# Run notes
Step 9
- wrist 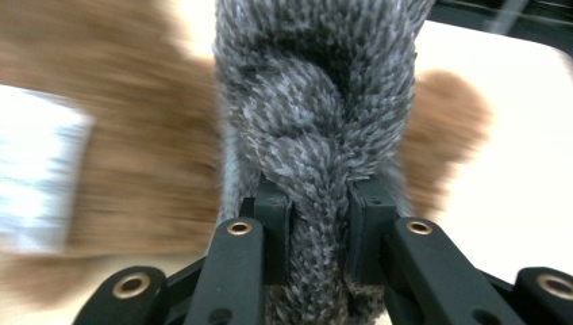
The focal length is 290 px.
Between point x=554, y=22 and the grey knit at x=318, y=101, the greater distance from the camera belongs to point x=554, y=22.
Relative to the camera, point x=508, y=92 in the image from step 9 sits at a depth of 32 cm.
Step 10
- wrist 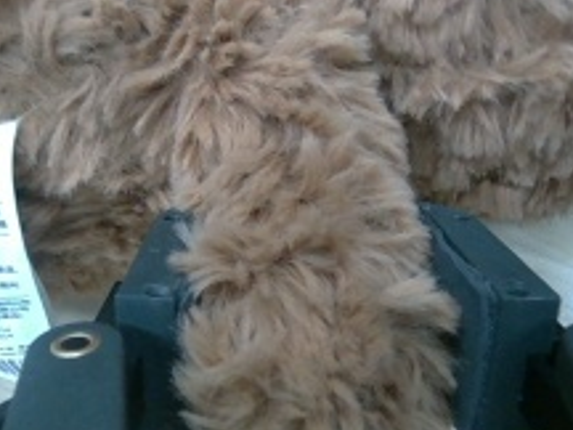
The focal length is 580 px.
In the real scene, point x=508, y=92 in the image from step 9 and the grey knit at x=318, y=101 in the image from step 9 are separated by 34 cm, point to point.
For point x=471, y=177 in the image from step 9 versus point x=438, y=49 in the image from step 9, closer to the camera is point x=471, y=177 in the image from step 9.
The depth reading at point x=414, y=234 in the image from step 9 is 7 cm.
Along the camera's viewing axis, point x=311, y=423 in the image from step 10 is 7 cm out.
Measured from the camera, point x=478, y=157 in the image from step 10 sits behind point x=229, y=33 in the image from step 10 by 2 cm.
